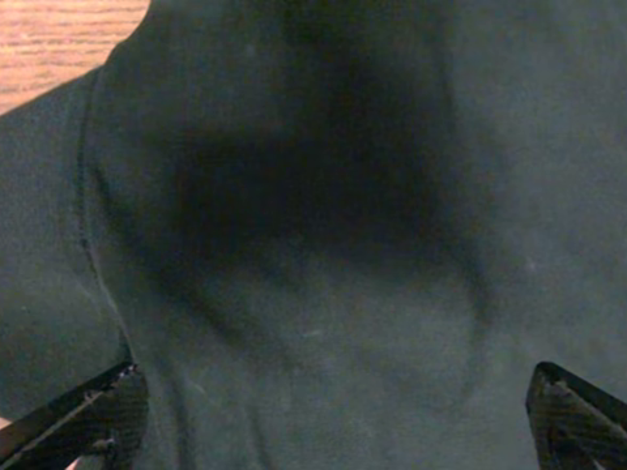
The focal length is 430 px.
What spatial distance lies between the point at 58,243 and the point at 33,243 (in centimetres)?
1.0

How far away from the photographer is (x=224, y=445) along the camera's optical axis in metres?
0.181

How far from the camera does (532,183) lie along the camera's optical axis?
0.637 feet

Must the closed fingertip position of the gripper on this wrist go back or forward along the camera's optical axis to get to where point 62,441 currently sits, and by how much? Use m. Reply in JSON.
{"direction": "back", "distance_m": 0.027}

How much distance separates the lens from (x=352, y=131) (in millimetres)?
193

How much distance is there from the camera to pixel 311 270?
7.39 inches

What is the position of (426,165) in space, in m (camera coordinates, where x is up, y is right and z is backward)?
(0.032, 0.052, -0.193)

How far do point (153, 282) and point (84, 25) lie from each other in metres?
0.121

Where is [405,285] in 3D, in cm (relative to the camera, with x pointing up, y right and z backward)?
(-2.3, 4.1, -18.8)

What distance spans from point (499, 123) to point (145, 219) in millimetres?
167

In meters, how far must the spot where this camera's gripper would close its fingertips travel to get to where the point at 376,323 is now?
0.095

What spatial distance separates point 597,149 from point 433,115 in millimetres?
82

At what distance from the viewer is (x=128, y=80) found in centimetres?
19.2

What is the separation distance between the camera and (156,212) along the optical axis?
0.188m

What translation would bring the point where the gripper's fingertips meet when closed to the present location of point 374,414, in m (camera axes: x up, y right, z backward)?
(-0.044, 0.023, -0.088)

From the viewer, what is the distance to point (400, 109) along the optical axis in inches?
7.65

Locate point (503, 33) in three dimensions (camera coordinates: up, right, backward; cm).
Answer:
(9.7, 9.2, -20.0)

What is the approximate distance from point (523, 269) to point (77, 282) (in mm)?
198

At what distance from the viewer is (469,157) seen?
194mm

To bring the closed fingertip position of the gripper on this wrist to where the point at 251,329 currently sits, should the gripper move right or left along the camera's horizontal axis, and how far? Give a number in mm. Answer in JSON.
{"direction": "left", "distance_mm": 30}

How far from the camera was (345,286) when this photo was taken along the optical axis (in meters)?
0.188

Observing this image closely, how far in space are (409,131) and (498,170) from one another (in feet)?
0.149
